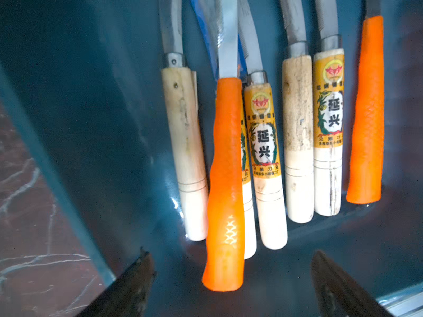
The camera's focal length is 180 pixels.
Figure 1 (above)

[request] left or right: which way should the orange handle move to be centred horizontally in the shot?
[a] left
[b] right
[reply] [a]
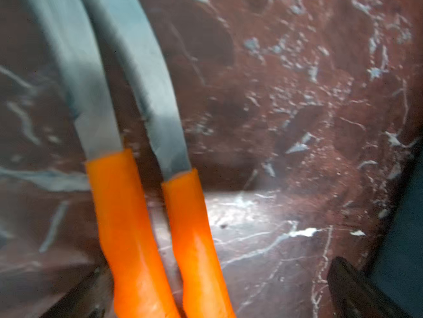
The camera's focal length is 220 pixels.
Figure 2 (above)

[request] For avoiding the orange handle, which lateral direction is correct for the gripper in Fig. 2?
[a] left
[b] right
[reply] [b]
